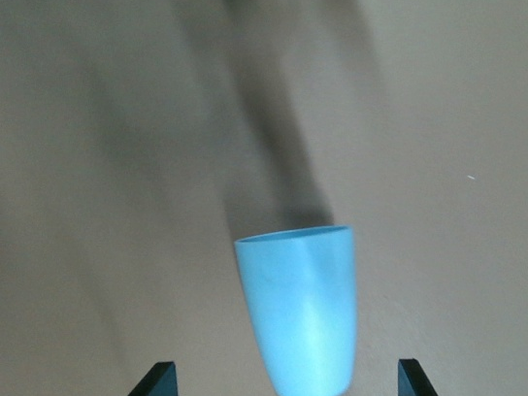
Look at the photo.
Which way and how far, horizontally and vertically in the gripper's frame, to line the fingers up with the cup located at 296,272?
right: 0.1 in and up: 1.2 in
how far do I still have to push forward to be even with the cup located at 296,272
1.9 in
